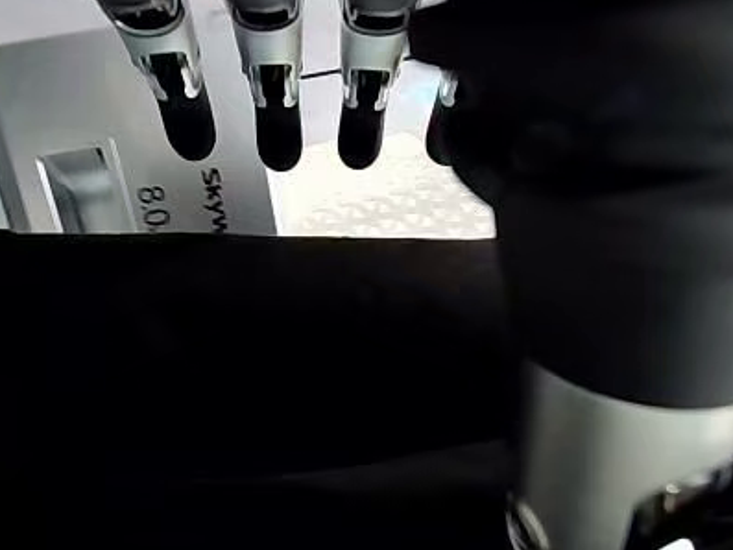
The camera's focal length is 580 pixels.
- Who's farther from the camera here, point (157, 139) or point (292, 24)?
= point (157, 139)
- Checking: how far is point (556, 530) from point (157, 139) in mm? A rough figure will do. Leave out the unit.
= 263
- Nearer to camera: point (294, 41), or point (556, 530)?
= point (556, 530)
